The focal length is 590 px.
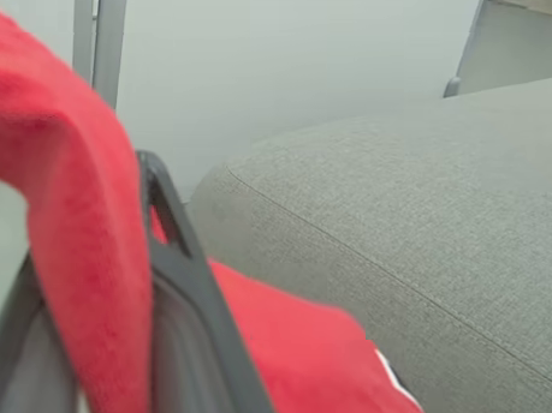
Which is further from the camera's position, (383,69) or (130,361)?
(383,69)

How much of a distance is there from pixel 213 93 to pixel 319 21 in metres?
0.251

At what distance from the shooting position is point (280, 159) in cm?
65.2

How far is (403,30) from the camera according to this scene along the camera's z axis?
128.5cm

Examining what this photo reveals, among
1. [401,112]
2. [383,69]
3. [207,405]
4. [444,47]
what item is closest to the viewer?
[207,405]

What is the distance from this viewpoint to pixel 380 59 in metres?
1.274

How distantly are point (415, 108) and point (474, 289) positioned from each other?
0.381m

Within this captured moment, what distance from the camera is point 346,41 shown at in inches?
46.08

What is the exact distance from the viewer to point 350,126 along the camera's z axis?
0.744 metres

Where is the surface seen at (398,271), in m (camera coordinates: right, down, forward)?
(0.094, 0.051, 0.531)

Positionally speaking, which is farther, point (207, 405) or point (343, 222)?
point (343, 222)

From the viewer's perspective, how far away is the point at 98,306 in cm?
7.0

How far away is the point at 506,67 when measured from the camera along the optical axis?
112.12 inches

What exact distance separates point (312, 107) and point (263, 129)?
0.126m

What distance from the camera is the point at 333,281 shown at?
0.546 metres

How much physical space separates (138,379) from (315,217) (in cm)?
51.0

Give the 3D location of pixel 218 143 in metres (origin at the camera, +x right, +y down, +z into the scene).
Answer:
(-0.097, -0.110, 1.042)

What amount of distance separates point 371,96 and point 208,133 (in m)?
0.430

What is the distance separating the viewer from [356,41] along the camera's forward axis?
119.2 cm

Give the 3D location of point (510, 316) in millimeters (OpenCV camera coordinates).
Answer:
(161, 77, 495)

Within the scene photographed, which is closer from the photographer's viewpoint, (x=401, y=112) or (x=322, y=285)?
(x=322, y=285)

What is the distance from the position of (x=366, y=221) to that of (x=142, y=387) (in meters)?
0.505

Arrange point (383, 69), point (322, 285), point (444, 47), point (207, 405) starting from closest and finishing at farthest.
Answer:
1. point (207, 405)
2. point (322, 285)
3. point (383, 69)
4. point (444, 47)
